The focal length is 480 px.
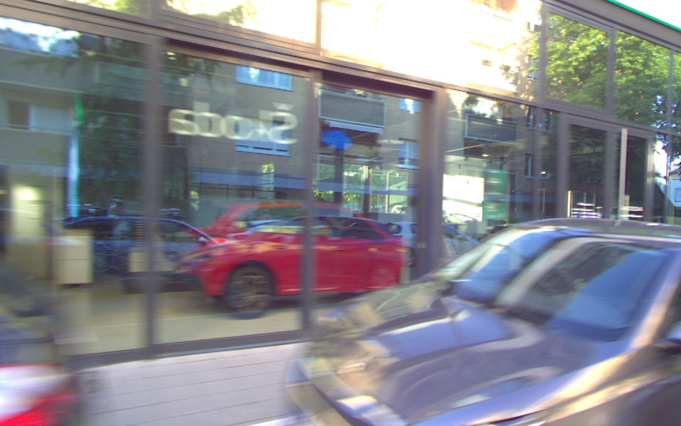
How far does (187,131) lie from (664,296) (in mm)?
19723

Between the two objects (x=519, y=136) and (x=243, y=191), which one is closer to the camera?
(x=243, y=191)

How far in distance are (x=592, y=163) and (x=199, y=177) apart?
16.7 meters

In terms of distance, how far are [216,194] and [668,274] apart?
62.4 feet

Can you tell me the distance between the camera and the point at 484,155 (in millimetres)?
27362

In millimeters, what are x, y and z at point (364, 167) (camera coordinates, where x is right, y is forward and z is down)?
(1169, 22654, -2067)

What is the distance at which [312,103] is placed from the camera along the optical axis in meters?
5.33

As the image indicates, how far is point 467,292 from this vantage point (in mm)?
2757

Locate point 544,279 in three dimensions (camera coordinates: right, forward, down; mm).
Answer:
(1727, 3876, 540)

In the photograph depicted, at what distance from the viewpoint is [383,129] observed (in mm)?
23507

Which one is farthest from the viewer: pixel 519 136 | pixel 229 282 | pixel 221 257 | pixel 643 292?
pixel 519 136

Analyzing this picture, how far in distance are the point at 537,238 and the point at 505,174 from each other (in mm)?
24369

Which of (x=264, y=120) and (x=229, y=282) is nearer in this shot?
(x=229, y=282)

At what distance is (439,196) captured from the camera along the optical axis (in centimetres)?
599

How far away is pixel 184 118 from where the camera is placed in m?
20.7

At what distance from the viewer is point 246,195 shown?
20.6 metres

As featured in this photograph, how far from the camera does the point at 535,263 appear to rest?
12.5 feet

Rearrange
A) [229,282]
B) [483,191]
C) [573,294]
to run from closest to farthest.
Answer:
[573,294], [229,282], [483,191]

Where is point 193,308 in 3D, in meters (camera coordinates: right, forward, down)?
(-2.08, 7.01, 1.32)

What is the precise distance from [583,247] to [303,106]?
3.40 meters

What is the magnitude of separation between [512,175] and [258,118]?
14326 millimetres

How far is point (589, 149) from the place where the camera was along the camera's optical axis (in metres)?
20.3

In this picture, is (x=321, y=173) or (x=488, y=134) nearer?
(x=321, y=173)
